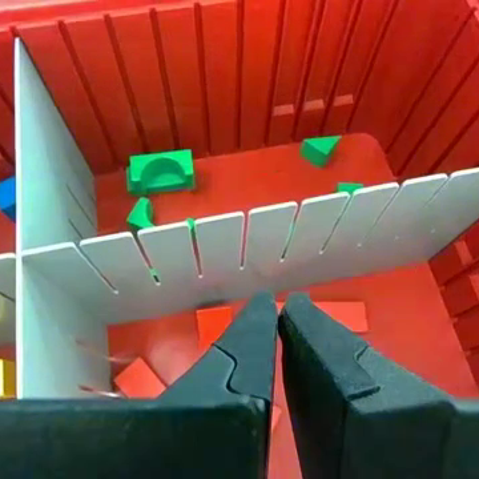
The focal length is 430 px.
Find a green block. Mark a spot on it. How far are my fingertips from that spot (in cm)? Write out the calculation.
Where the fingertips would meet: at (284, 309), depth ≈ 10.9 cm
Green block: at (161, 173), depth ≈ 35.0 cm
Ahead = object depth − fingertip depth = 35.0 − 10.9 = 24.1 cm
Right of the fingertips ≈ -7.6 cm
Down from the fingertips ≈ -6.9 cm
Distance = √(ahead² + right² + down²) = √(24.1² + (-7.6)² + (-6.9)²) = 26.2 cm
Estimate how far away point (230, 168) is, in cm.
37.7
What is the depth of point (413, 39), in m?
0.30
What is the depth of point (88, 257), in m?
0.20
